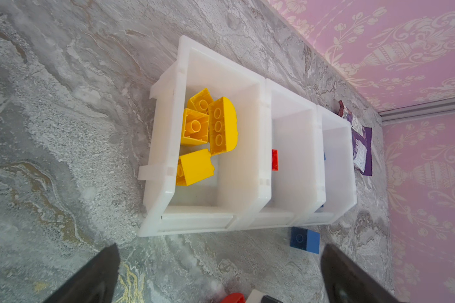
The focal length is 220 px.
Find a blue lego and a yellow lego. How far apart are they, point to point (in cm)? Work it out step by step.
Blue lego: at (304, 238), depth: about 36.4 cm
Yellow lego: at (195, 167), depth: about 24.8 cm
Difference in the image plane: about 21.4 cm
Depth difference = 36.4 - 24.8 = 11.6 cm
Distance = sqrt(difference in the image plane^2 + depth difference^2) = sqrt(21.4^2 + 11.6^2) = 24.3 cm
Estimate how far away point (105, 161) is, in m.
0.225
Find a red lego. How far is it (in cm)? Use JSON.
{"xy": [236, 301], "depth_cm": 26.7}
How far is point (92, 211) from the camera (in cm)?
21.1
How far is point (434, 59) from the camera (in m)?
0.546
